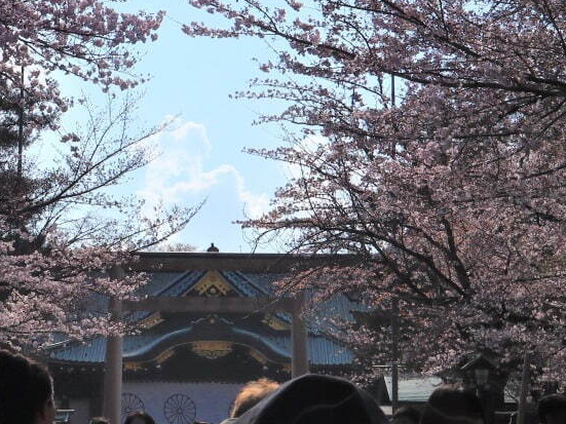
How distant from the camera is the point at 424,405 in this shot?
16.6ft

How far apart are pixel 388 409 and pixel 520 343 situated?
2.96 meters

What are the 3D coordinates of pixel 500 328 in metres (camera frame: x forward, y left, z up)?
(20.54, -3.30, -1.76)

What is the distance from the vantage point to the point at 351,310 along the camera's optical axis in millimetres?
38497

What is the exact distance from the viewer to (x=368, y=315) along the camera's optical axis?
111 feet

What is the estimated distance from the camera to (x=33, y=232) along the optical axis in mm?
32761

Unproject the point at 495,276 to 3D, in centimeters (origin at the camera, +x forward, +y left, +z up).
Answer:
(2121, -334, -101)

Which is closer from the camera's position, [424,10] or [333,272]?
[424,10]

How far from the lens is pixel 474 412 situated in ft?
14.7

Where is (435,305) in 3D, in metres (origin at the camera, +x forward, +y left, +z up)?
(22.97, -2.59, -1.59)

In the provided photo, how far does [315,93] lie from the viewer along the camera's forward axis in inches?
578

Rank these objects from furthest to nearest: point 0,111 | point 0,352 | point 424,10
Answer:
point 0,111
point 424,10
point 0,352

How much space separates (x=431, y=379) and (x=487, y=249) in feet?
62.2

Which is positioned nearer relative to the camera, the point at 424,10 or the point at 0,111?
the point at 424,10

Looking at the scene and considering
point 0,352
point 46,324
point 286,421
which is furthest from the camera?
point 46,324

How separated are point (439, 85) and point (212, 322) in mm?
37981

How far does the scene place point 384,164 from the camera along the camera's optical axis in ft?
66.6

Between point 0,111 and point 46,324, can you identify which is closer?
point 0,111

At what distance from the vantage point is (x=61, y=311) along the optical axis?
28.8 meters

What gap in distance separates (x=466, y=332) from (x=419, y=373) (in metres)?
5.85

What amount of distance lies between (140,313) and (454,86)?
3572 cm

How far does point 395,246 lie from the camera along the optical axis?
23.6m

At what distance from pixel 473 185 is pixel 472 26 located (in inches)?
102
